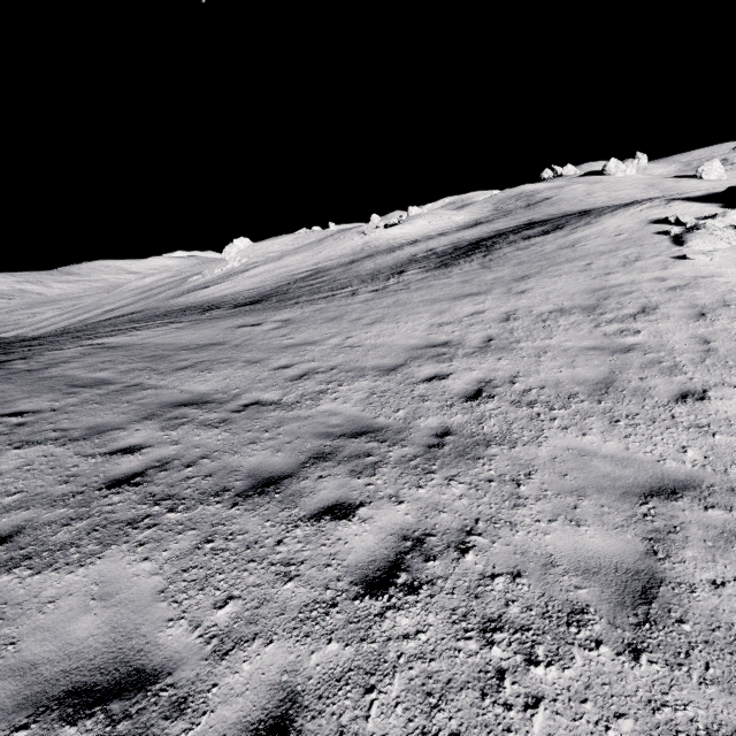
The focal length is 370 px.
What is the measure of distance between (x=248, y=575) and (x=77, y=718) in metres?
1.42

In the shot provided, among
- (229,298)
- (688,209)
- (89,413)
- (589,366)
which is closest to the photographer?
(589,366)

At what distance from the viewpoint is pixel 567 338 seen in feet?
27.8

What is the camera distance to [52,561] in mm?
3941

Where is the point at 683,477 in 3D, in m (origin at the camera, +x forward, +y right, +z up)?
(4.50, 3.86, -1.34)

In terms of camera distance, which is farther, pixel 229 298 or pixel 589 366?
pixel 229 298

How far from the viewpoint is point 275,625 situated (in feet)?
10.3

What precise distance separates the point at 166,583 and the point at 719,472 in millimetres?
6421

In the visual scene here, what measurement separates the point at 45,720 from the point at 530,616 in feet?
12.2

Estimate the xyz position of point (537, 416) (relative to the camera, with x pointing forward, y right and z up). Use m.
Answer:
(6.01, 2.77, -0.80)

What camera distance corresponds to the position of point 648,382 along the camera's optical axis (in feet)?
20.9

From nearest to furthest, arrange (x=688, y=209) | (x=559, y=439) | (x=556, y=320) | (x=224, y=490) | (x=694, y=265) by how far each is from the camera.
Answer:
(x=224, y=490) < (x=559, y=439) < (x=556, y=320) < (x=694, y=265) < (x=688, y=209)

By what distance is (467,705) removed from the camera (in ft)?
8.38

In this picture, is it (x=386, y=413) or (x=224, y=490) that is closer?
(x=224, y=490)

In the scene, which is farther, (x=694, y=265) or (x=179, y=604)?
(x=694, y=265)

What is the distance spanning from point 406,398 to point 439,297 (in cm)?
723

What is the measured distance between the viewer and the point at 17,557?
404 cm

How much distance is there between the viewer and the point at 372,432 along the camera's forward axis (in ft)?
20.2

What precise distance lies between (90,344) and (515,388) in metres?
18.2

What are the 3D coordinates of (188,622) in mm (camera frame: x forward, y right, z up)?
(3213, -1571, -2224)

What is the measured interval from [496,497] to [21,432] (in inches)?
340

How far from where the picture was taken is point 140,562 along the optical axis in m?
3.83

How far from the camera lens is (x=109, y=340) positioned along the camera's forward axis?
667 inches
